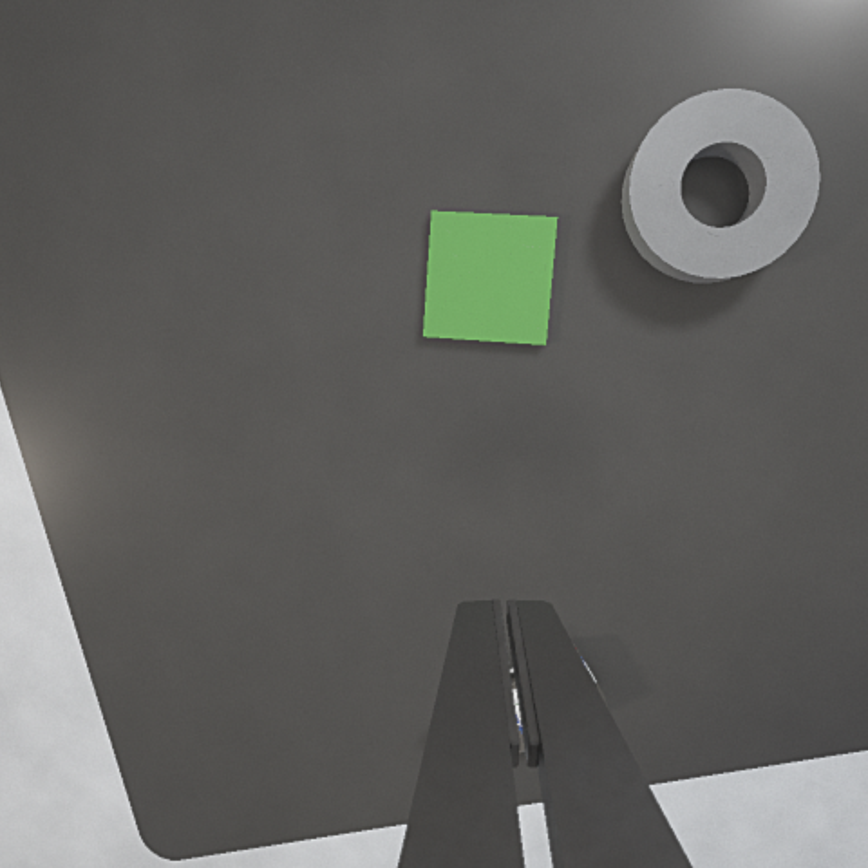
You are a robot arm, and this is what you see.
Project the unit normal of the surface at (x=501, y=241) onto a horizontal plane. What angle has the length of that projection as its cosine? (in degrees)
90 degrees.
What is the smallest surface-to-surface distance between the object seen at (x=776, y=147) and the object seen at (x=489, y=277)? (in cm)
2.7 cm.
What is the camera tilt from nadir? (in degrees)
9 degrees.
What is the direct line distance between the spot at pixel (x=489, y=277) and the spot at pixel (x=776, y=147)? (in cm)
11.9 cm.
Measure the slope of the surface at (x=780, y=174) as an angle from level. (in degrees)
0 degrees.
